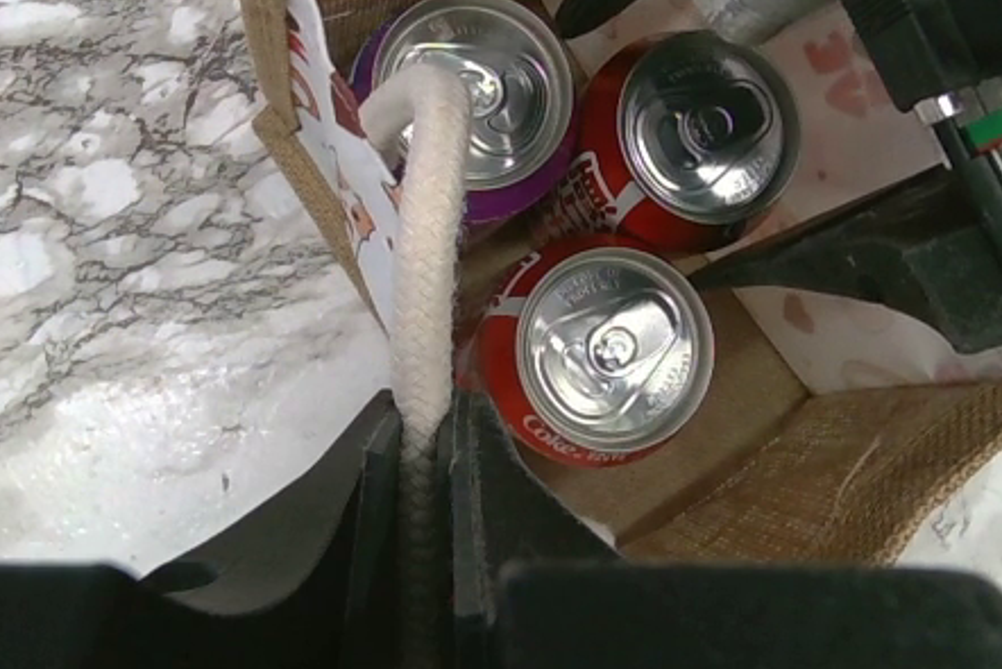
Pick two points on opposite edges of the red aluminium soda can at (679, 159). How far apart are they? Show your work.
True size ≈ 5.7 cm
Edges: (581, 120), (774, 198)
Size in the image = √((774 − 581)² + (198 − 120)²) = 208 px
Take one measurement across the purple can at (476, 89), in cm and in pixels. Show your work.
True size ≈ 6.0 cm
Edges: (408, 11), (557, 182)
Size in the image = √((557 − 408)² + (182 − 11)²) = 227 px
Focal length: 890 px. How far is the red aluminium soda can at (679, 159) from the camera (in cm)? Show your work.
Depth = focal length × true size / size in the image = 890 × 5.7 / 208 = 24.4 cm
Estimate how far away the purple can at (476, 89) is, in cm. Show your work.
Depth = focal length × true size / size in the image = 890 × 6.0 / 227 = 23.5 cm
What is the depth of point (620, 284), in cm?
23.6
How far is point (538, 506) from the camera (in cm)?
9.4
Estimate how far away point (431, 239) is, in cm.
12.0
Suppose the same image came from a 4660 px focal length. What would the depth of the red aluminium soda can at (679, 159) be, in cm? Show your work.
Depth = focal length × true size / size in the image = 4660 × 5.7 / 208 = 127.7 cm
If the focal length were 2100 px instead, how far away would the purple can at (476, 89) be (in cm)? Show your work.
Depth = focal length × true size / size in the image = 2100 × 6.0 / 227 = 55.5 cm
